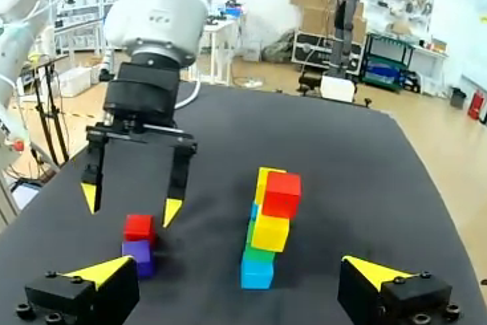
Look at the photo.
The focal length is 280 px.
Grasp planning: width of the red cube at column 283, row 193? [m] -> ~0.030 m
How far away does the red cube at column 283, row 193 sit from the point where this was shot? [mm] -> ~236 mm
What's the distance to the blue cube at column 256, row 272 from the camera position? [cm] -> ~26.7 cm
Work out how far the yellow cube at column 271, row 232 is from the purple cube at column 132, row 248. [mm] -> ~150 mm
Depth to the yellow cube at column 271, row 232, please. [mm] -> ~243 mm
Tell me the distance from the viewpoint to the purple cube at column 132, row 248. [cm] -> ~27.1 cm
